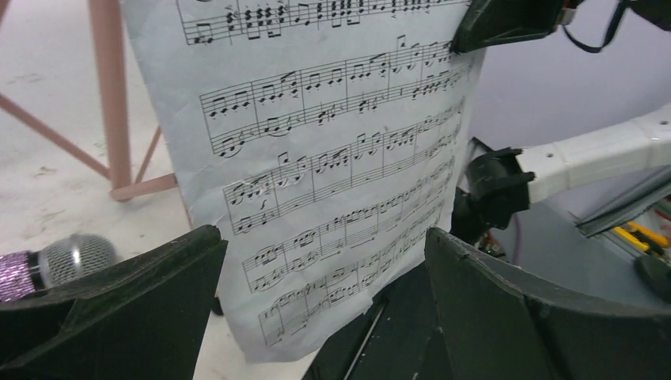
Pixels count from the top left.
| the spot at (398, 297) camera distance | 438 mm |
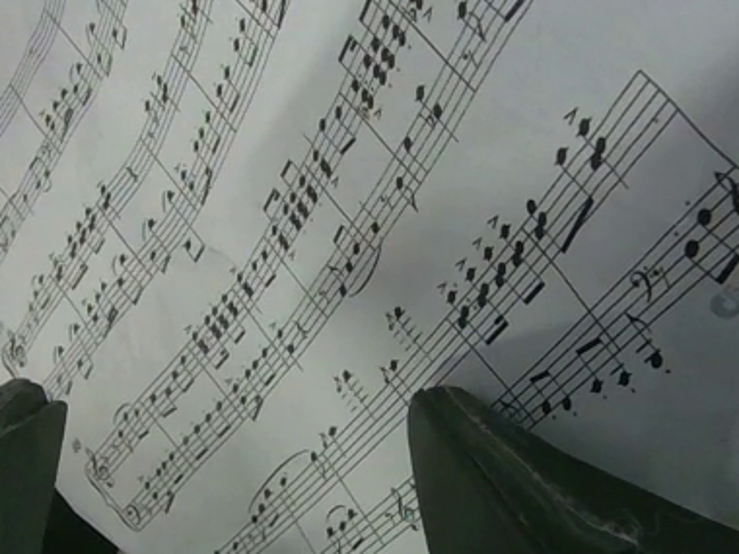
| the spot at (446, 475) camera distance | 130 mm |
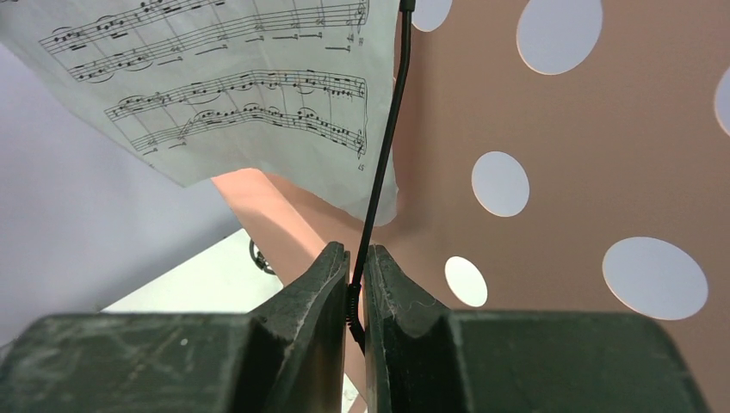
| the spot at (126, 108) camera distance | 197 mm |
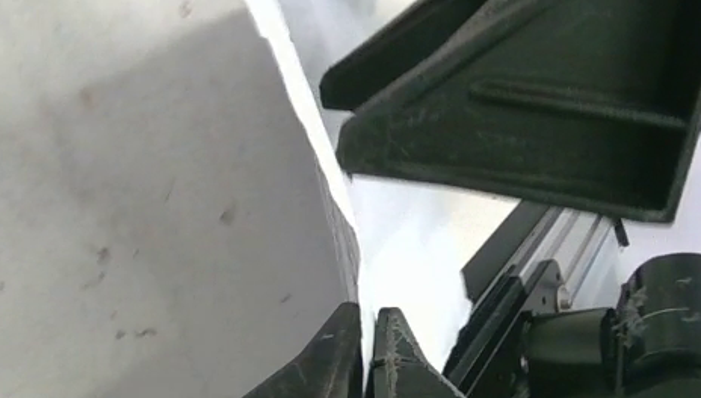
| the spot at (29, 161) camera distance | 200 mm |
